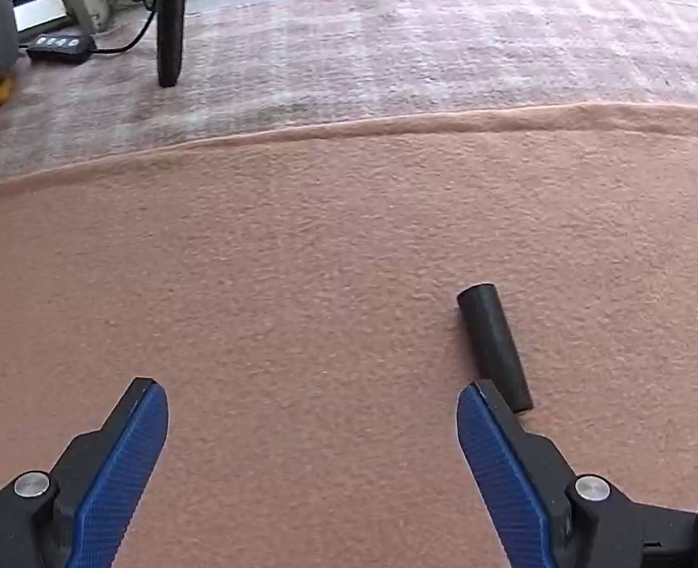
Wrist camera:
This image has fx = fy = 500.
Locate the pink blanket and estimate the distance from the camera (cm).
309,221, 22.4cm

From where this photo was taken, how far away is the spot at pixel 584,498 (cm)?
7.3

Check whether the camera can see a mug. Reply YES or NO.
NO

which of the spot at pixel 121,554 and the spot at pixel 572,66 does the camera see from farther away
spot at pixel 572,66

